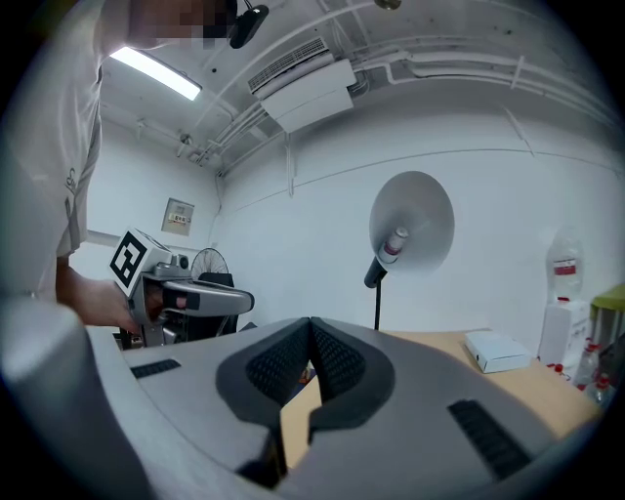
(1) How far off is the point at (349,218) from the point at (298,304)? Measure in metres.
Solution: 0.927 m
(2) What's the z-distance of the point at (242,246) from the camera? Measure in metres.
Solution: 1.950 m
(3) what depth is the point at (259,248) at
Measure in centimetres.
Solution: 175.7 cm
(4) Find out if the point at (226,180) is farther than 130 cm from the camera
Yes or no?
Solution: yes
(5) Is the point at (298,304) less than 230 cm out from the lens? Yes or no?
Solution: yes
